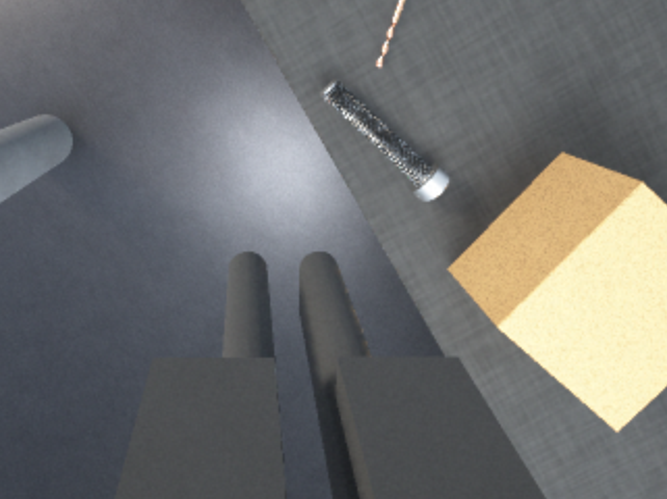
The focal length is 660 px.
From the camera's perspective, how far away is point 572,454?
542 mm

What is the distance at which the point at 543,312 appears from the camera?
0.394 metres

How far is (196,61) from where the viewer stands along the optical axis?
3.505 feet

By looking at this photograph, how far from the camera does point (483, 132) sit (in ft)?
1.490

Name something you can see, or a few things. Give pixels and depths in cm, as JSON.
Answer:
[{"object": "box", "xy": [603, 285], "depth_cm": 39.3}, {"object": "bolt", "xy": [387, 142], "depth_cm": 42.9}]

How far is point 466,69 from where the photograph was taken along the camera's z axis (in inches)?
17.29

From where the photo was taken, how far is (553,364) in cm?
40.5

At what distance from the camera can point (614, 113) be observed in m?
0.462
